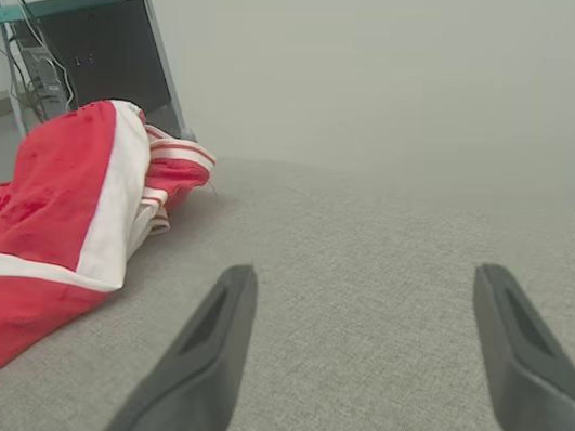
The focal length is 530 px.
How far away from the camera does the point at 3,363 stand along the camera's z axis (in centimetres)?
30.6

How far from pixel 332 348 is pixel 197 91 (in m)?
0.910

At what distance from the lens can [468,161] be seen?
0.737 meters

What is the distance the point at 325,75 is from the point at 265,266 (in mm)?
574

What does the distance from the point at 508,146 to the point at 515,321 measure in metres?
0.663

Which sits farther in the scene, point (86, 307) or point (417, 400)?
point (86, 307)

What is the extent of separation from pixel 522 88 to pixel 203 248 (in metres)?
0.475

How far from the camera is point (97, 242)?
34.2cm

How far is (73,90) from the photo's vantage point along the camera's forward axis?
1904mm

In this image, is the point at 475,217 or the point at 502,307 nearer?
the point at 502,307

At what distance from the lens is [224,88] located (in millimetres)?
1033

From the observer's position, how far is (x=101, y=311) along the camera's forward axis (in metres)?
0.333

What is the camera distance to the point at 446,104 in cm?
72.6

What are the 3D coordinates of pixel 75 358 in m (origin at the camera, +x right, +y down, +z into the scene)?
(-0.111, 0.076, 0.297)

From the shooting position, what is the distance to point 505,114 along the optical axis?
67.1 centimetres

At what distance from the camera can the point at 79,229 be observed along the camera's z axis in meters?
0.342

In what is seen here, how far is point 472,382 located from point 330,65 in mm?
690

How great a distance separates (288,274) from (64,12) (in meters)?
1.794

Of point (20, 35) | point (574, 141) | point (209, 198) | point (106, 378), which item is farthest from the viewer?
point (20, 35)

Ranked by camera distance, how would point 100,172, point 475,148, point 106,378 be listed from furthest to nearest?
1. point 475,148
2. point 100,172
3. point 106,378

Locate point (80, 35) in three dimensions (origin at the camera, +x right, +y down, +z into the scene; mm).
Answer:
(-682, -602, 1897)

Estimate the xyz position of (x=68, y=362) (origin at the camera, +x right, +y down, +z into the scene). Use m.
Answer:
(-0.114, 0.077, 0.294)

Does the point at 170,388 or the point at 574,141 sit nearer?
the point at 170,388
